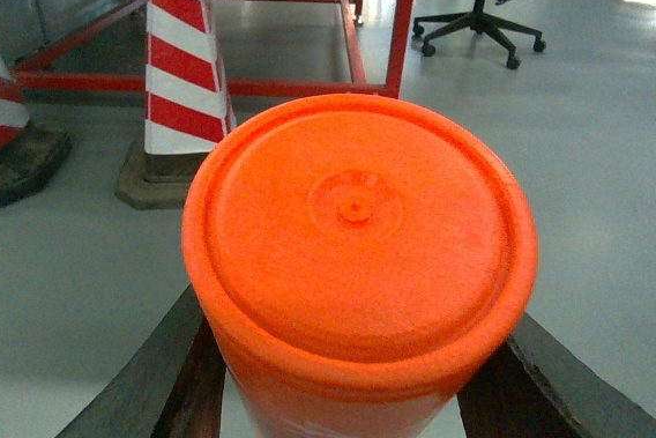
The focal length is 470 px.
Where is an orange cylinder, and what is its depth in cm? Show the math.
Location: (359, 259)
Edges: (185, 266), (537, 266)
Span in the image = 537 - 185 = 352 px
Real span ≈ 4.7 cm
Depth = focal length × real span / span in the image = 470 × 4.7 / 352 = 6.3 cm
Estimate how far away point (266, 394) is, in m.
0.065
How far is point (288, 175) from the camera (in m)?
0.067
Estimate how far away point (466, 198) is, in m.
0.066
